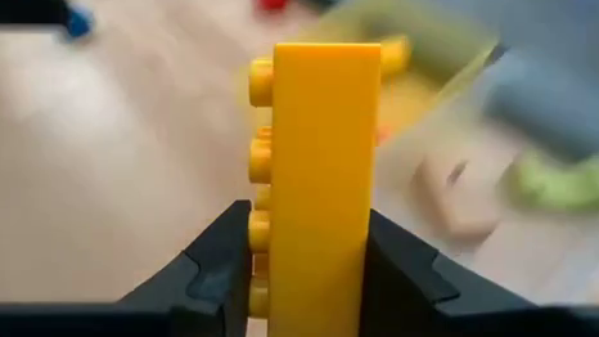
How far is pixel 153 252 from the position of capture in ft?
0.97

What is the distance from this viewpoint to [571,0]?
6.828 ft

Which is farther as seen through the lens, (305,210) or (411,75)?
(411,75)

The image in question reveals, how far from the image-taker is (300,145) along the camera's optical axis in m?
0.08

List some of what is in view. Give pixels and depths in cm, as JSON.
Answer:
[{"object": "yellow block", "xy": [315, 189], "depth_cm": 7.8}]

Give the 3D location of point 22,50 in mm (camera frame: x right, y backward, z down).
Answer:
(-308, -428, -131)

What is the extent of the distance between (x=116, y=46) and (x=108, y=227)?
227 mm

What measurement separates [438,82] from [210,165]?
0.737 ft

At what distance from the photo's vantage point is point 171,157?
347mm

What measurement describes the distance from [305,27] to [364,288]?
41.2 cm

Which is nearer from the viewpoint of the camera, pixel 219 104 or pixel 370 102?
pixel 370 102

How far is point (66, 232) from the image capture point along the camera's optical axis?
30.1 centimetres

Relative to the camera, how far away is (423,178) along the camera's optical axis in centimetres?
32.0

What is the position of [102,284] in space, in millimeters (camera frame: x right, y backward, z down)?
(-137, -279, 81)

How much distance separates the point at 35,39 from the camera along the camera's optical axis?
0.44 metres

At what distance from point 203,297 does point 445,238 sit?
0.895 ft

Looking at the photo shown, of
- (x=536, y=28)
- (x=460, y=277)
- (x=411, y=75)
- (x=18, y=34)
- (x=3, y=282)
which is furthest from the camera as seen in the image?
(x=536, y=28)

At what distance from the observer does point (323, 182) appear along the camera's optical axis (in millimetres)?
78
